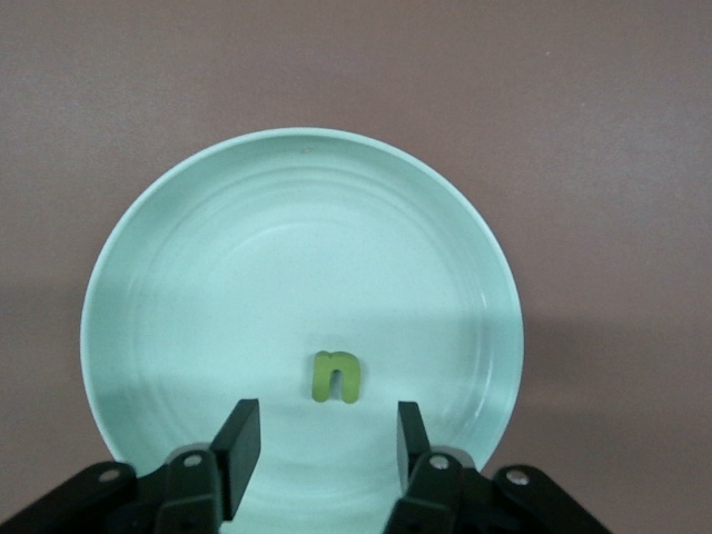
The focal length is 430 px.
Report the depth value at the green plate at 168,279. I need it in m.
0.206 metres
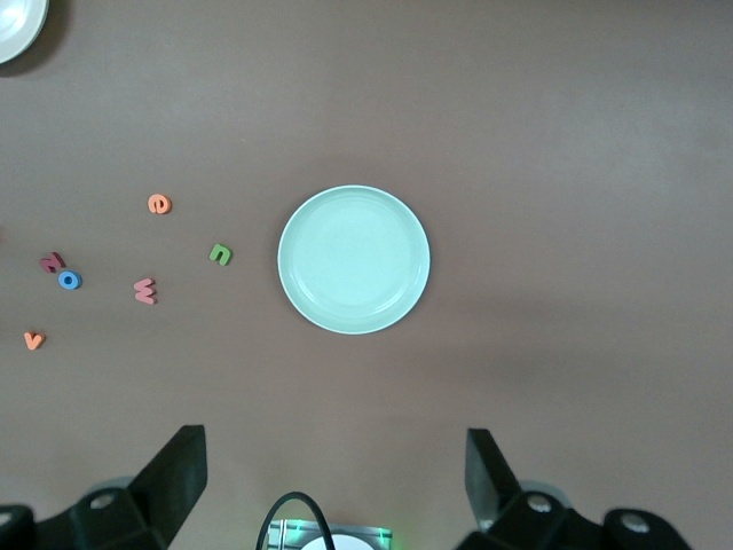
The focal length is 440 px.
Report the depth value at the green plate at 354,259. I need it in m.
0.597 metres
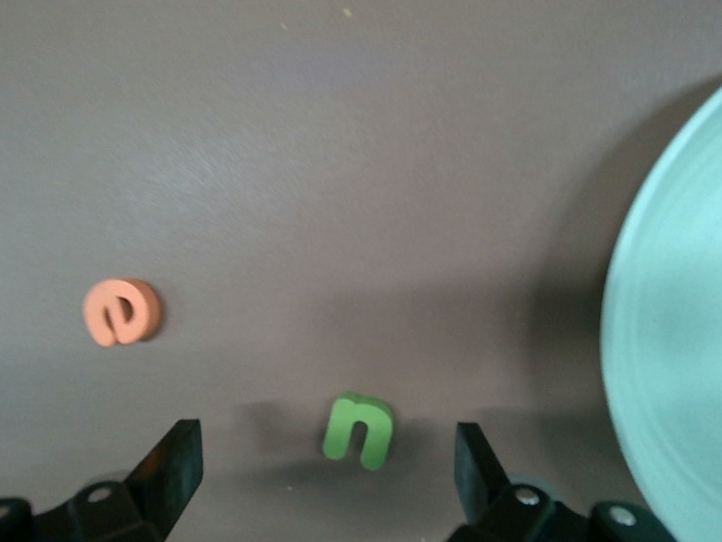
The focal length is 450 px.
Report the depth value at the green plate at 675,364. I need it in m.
0.150 metres
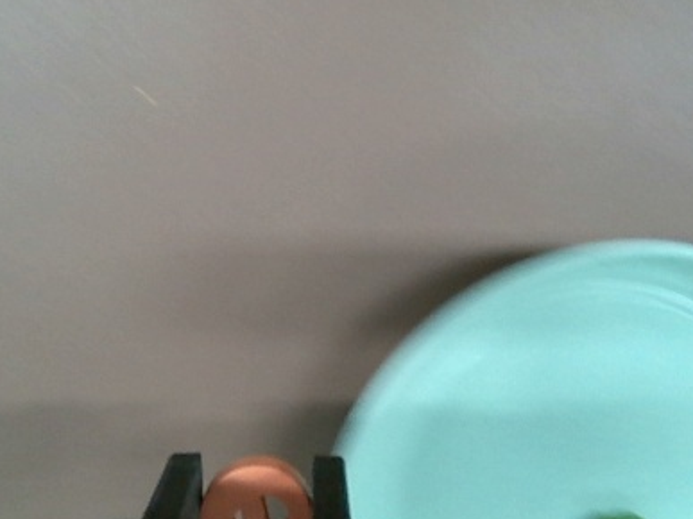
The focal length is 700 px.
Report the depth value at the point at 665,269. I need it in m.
0.232 metres
